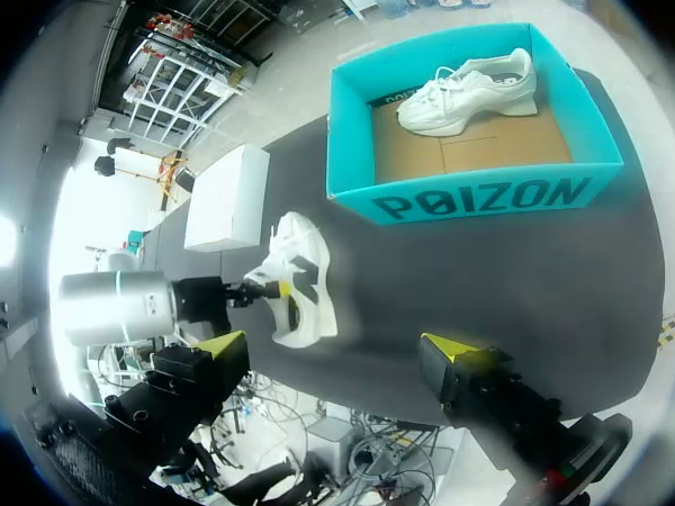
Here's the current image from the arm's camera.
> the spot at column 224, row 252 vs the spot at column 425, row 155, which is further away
The spot at column 224, row 252 is the farther one.
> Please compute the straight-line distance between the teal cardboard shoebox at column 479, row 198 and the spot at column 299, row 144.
Around 49.7 cm.
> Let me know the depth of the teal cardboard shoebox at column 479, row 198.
It's roughly 26.7 cm from the lens.
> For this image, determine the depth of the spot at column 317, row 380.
Depth: 47.8 cm.
